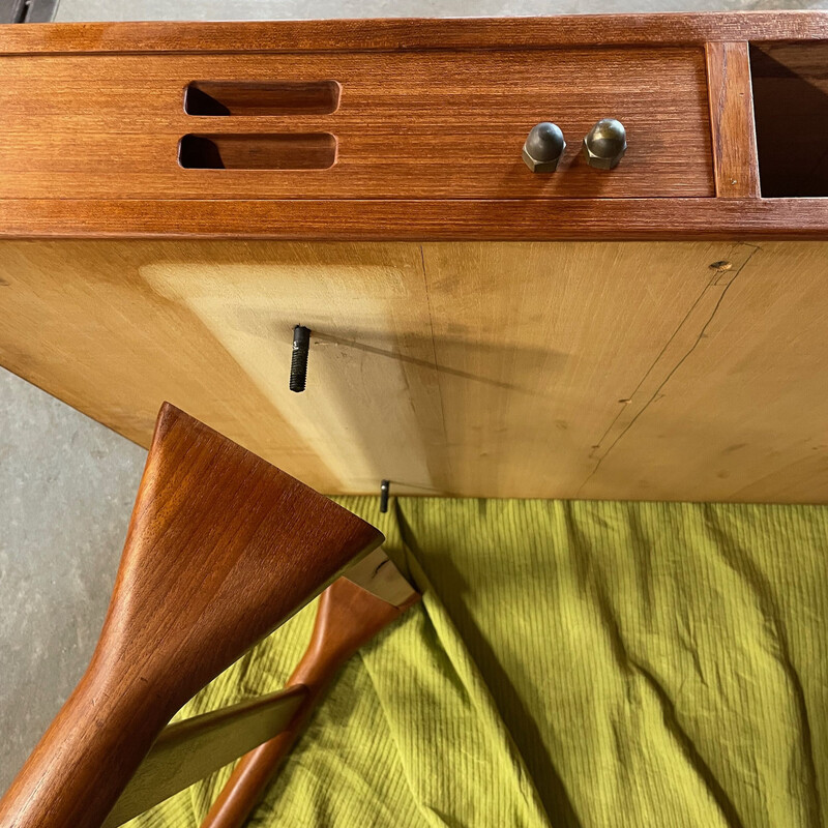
Q1. How much farther away does the threaded black bolt near (299, 358) sit than the brass dome nut near (605, 144)? I need it in millimeters. Number only.
A1. 99

Q2. Estimate depth: the rectangular handle cutout near (259, 151). I need it in millimeters. Number only.
A2. 584

Q3. camera to the slotted cutout in wood near (261, 97) distance pls
I need it in millimeters. Number only.
A3. 575

Q4. How far would I have to move to get from the threaded black bolt near (299, 358) to the rectangular handle cutout near (259, 151) in a straight line? I need it in millimeters. Number only.
A4. 117

Q5. how far is it the slotted cutout in wood near (261, 97) to the spot at (383, 168)
I need it in millimeters. Number only.
A5. 84

